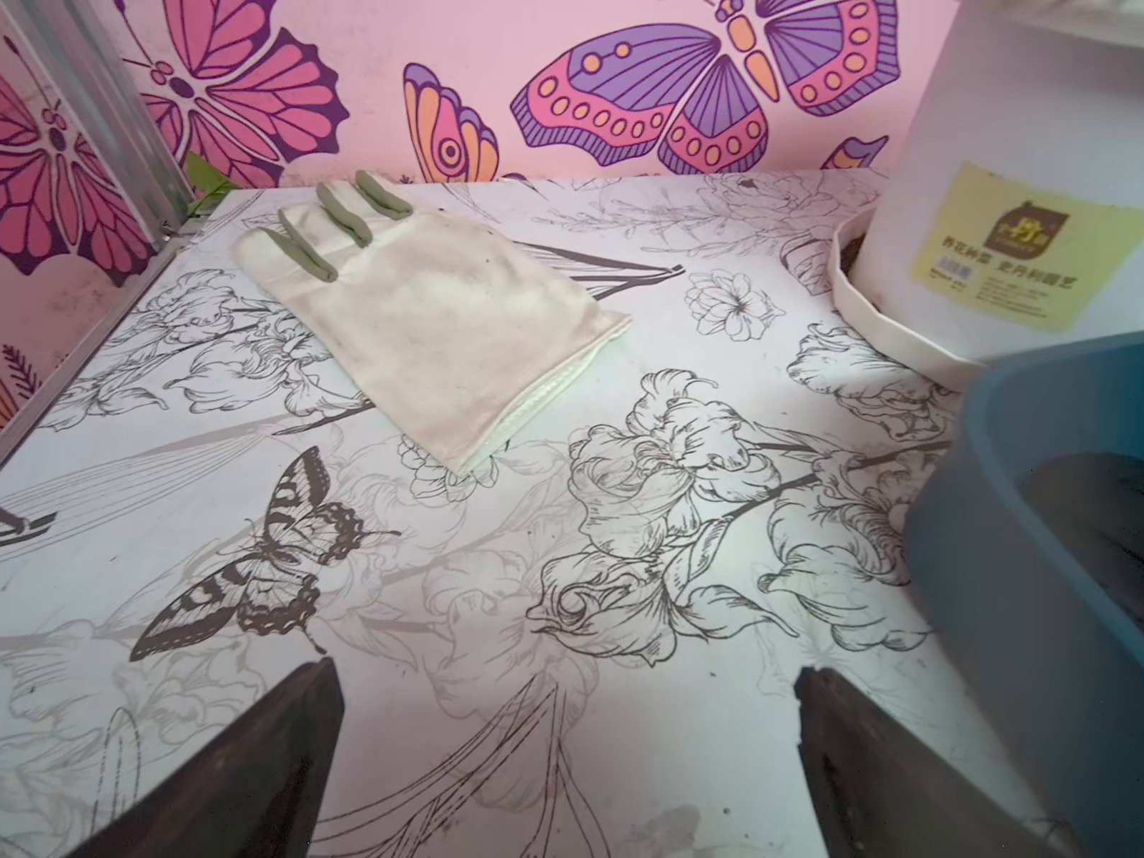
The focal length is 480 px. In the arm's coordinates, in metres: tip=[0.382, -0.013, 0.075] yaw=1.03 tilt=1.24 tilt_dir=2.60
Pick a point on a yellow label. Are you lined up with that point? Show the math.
Yellow label: pixel (1027, 246)
Spot straight below the gripper: (572, 768)
Gap right in the image: about 0.184 m
Gap up in the image: about 0.148 m
Image right, in the arm's axes = (cos(yaw), sin(yaw)) = (cos(1.03), sin(1.03)) = (0.515, 0.857)
Image up, in the arm's axes = (-sin(yaw), cos(yaw)) = (-0.857, 0.515)
Move = gap right * image right + gap up * image up = 0.184 * (0.515, 0.857) + 0.148 * (-0.857, 0.515) = (-0.032, 0.234) m
Target = tip + move = (0.382, -0.013) + (-0.032, 0.234) = (0.350, 0.221) m
Distance to move = sqrt((-0.032)^2 + 0.234^2) = 0.236 m
Lined up (within 0.02 m)? 0.236 >= 0.02, so no
